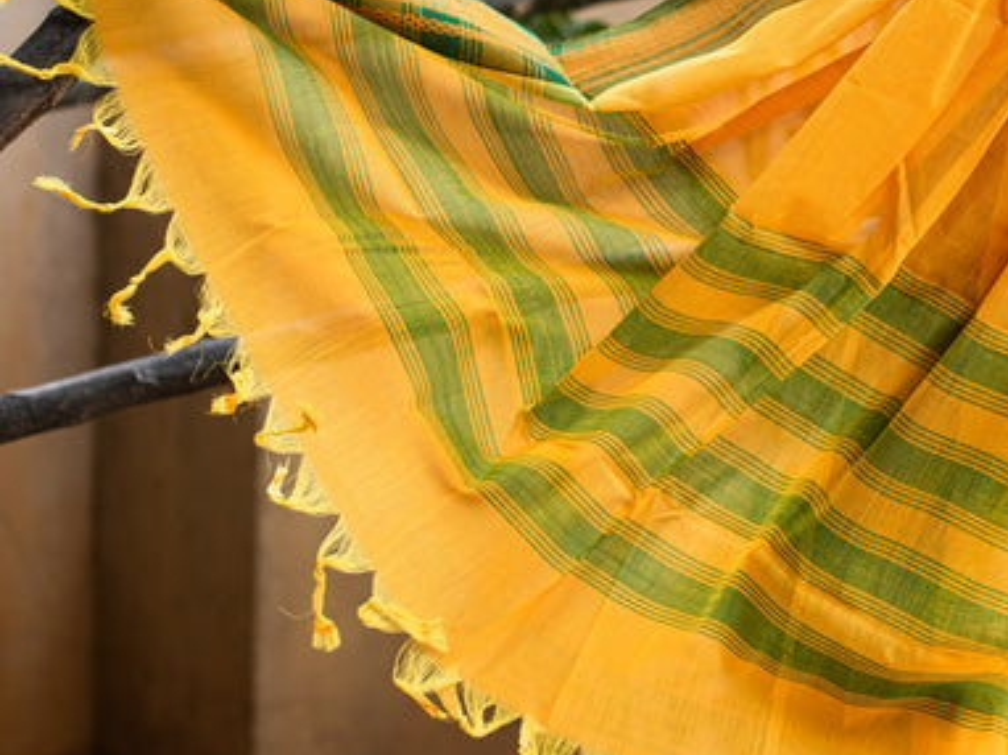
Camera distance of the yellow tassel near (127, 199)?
Estimated at 1460mm.
